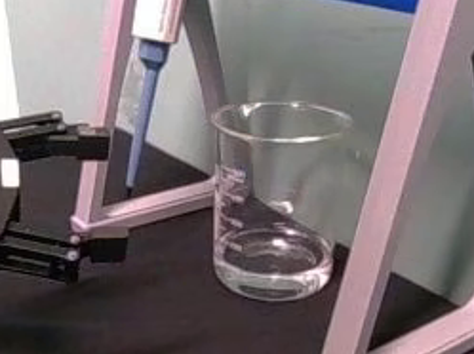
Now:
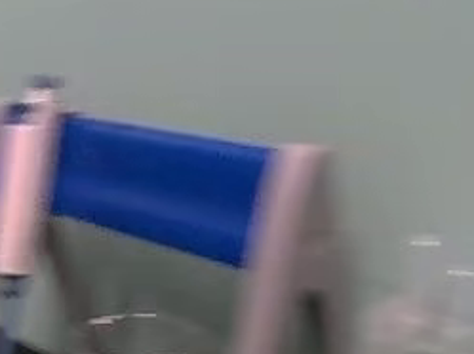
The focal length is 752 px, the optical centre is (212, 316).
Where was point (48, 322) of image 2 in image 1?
[194, 129]
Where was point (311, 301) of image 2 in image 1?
out of view
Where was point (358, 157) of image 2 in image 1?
out of view
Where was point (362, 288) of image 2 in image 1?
out of view
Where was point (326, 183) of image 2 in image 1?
out of view
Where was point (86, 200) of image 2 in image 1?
out of view
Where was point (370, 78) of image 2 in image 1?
out of view
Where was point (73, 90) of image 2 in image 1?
out of view
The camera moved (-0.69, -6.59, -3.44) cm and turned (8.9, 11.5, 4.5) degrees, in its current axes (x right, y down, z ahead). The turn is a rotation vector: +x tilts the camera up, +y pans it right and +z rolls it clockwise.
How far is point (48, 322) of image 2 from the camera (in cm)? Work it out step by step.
Same point in image 1: (194, 129)
Lens distortion: small
With the camera's turn undone = (194, 129) rotated by (-8.9, -11.5, -4.5) degrees = (32, 254)
Parallax in y = 254 - 322 = -68 px
Pixels from centre = 254 - 316 = -62 px
Depth = (focal length * move down - pixels from centre * move ahead) / parallax = (752 * (-6.59) - (-62) * (-3.44)) / (-68) = (-4955.68 - 213.28) / (-68) = -5168.96 / (-68) = 76.0 cm
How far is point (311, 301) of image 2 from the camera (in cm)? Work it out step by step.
Same point in image 1: out of view, so can't triangulate
Estimated depth ≈ 44.1 cm
